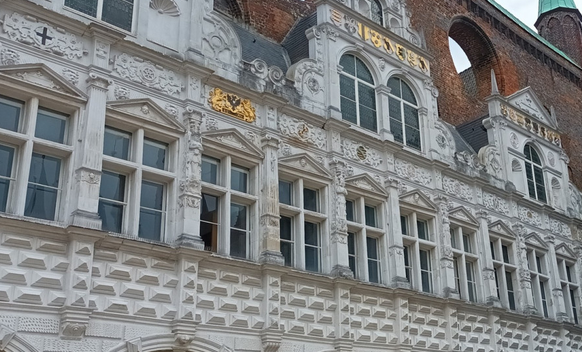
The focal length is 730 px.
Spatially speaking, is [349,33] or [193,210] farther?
[349,33]

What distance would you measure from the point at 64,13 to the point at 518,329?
12004mm

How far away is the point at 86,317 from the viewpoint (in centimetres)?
948

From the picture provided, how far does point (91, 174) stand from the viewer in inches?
403

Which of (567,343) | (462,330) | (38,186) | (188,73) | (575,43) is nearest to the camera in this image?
(38,186)

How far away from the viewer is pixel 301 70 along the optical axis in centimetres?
1402

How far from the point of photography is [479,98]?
2359 centimetres

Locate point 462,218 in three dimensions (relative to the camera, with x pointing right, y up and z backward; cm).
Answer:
(389, -96, -1644)

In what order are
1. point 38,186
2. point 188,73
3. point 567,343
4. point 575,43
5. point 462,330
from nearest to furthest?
point 38,186 < point 188,73 < point 462,330 < point 567,343 < point 575,43

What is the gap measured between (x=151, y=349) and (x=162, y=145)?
3.21 m

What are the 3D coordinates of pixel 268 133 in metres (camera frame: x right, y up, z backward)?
(-0.39, 0.74, -12.71)

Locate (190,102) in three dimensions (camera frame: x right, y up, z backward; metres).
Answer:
(-1.60, 1.18, -11.77)

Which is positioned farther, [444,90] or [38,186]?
[444,90]

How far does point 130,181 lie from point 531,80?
18.0 metres

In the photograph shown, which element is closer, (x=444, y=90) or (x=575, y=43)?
(x=444, y=90)

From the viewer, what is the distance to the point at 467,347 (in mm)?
15079

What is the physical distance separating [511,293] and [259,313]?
8.31m

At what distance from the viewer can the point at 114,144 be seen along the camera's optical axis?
36.3 feet

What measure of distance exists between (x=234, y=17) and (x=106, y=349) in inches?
359

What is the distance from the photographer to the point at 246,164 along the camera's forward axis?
41.0ft

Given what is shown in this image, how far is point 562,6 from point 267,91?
822 inches

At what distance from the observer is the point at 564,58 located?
90.1ft

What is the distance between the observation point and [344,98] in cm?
1479
